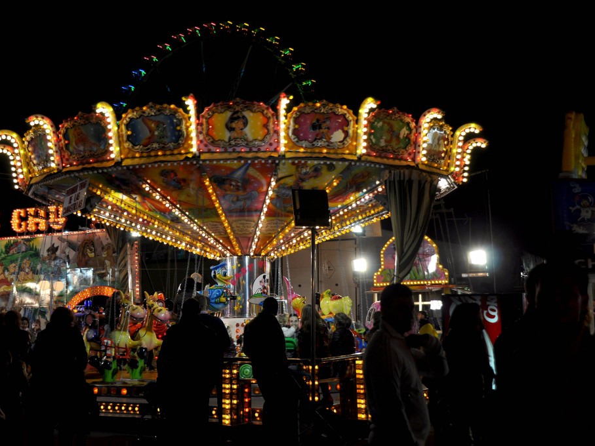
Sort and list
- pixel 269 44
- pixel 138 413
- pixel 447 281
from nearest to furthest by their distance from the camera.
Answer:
pixel 138 413 < pixel 269 44 < pixel 447 281

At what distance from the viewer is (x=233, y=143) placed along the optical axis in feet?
33.2

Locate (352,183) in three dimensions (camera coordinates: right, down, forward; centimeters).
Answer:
(119, -84, 1284)

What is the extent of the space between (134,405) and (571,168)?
8893 mm

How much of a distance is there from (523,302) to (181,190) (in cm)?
737

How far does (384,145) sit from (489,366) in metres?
5.46

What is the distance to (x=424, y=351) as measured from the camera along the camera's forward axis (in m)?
4.22

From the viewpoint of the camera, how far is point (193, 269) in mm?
34111

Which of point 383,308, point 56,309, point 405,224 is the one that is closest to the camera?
point 383,308

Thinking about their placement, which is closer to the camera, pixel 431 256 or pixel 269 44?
pixel 269 44

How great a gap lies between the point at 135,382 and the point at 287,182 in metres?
4.92

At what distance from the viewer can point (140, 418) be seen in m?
8.18

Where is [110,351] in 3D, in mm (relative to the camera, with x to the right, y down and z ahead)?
(-3882, 2664, 12251)

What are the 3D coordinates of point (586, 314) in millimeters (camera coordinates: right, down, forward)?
(1299, 412, 2709)

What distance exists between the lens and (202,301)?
1136cm

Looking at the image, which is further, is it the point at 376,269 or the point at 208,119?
the point at 376,269

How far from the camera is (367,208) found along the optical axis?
50.0 feet

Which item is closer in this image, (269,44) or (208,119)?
(208,119)

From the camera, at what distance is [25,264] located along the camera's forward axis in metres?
32.0

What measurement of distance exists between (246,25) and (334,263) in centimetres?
1821

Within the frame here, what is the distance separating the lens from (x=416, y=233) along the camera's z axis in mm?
11074

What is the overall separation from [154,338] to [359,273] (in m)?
17.9

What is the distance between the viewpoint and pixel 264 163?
11.0 m
